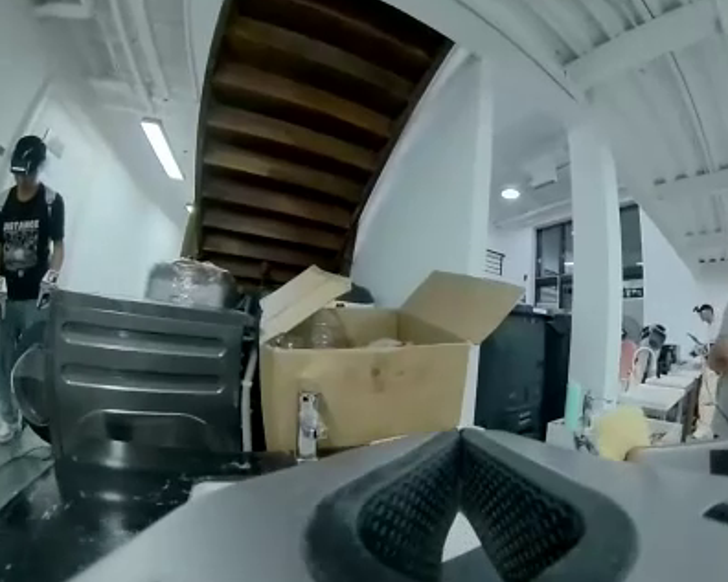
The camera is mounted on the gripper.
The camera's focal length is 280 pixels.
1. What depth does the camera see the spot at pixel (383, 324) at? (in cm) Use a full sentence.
The estimated depth of the spot at pixel (383, 324) from the camera is 121.8 centimetres.
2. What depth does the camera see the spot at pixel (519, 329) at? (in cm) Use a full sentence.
The estimated depth of the spot at pixel (519, 329) from the camera is 120.7 centimetres.
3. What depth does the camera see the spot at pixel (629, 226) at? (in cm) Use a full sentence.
The estimated depth of the spot at pixel (629, 226) from the camera is 317.3 centimetres.
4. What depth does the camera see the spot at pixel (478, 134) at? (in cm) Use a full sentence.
The estimated depth of the spot at pixel (478, 134) from the camera is 110.7 centimetres.
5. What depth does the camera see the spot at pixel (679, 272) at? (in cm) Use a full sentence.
The estimated depth of the spot at pixel (679, 272) from the camera is 245.9 centimetres.
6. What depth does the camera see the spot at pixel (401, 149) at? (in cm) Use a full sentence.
The estimated depth of the spot at pixel (401, 149) from the camera is 180.7 centimetres.
